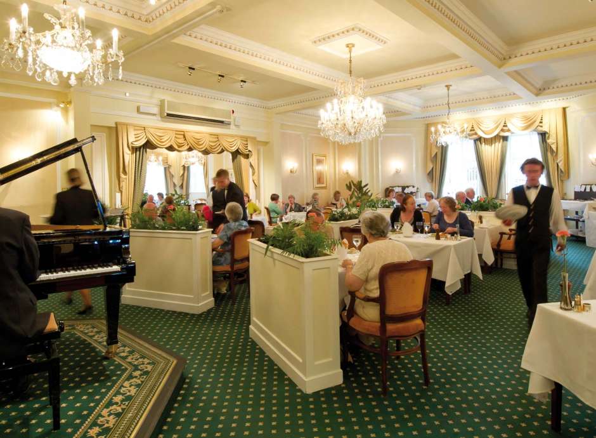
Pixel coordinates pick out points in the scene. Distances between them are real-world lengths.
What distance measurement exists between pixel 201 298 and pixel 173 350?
1135mm

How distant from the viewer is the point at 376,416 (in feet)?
8.91

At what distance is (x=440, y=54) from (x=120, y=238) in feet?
21.4

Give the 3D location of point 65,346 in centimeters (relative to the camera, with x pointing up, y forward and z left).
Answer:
(-124, 386, 226)

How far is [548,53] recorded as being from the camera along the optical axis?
6.51 metres

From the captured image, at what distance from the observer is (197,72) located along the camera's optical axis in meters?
7.90

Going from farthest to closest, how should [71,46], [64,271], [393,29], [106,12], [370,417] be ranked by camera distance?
[393,29] → [106,12] → [71,46] → [64,271] → [370,417]

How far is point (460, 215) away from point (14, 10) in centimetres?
672

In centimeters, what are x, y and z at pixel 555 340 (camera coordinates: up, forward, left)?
(-69, 224, -145)

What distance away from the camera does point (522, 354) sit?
12.0 feet

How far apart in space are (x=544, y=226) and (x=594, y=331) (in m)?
2.13

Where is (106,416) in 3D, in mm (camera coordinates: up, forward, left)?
(-1338, 2695, 1304)

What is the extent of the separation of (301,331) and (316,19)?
4623 mm

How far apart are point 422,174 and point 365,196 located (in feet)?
25.9

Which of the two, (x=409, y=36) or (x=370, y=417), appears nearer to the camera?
(x=370, y=417)

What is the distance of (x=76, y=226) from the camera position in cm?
421

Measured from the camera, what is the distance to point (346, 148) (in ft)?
45.9

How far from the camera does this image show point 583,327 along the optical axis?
2057 millimetres

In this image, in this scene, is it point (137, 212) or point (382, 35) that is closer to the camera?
point (137, 212)

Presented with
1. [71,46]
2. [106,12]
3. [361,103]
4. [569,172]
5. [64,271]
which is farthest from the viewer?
[569,172]

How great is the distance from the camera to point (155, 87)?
8508mm

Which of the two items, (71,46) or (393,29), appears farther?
(393,29)

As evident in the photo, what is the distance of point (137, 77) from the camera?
8.09 m
